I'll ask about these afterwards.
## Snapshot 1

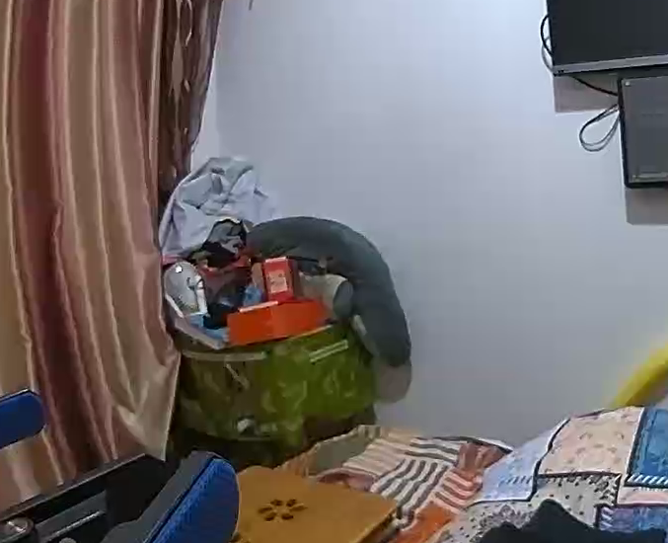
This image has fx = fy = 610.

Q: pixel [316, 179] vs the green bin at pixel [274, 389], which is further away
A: Pixel [316, 179]
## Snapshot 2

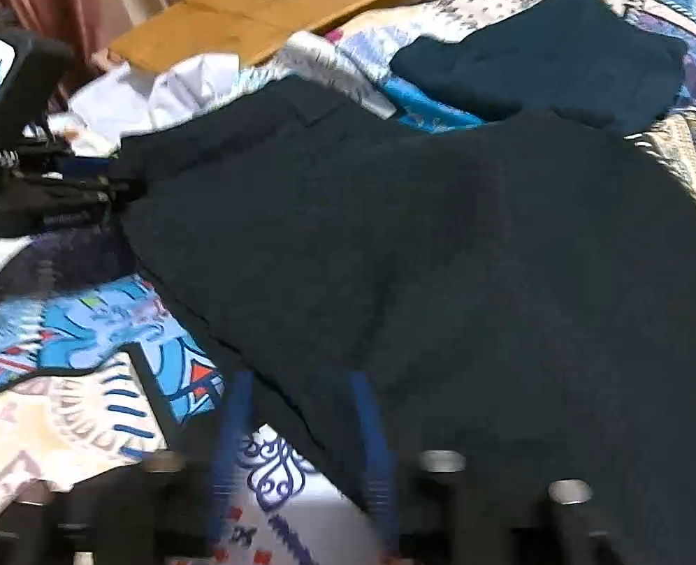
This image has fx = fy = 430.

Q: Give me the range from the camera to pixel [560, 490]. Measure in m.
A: 0.07 metres
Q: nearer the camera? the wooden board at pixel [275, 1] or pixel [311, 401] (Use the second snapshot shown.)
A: Pixel [311, 401]
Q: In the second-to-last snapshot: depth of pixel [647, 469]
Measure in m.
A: 0.72 metres
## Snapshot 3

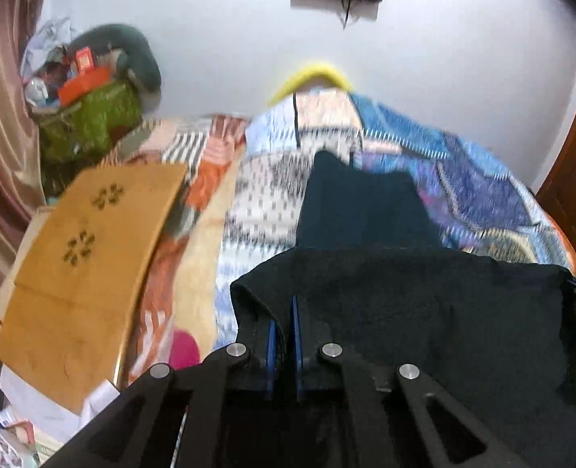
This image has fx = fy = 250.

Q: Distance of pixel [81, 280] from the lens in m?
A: 0.29 metres
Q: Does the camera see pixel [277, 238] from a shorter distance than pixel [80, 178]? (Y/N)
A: Y
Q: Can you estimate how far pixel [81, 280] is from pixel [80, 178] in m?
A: 0.33 metres
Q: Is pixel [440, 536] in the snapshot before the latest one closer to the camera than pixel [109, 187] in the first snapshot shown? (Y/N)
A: Y
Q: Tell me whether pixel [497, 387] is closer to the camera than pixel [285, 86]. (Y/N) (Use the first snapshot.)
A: Y
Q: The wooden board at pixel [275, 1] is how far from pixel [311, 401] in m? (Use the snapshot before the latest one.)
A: 0.65 metres
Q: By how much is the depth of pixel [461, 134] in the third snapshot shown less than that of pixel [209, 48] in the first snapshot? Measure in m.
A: 1.00 metres
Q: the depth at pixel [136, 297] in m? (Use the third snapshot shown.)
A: 0.30 metres
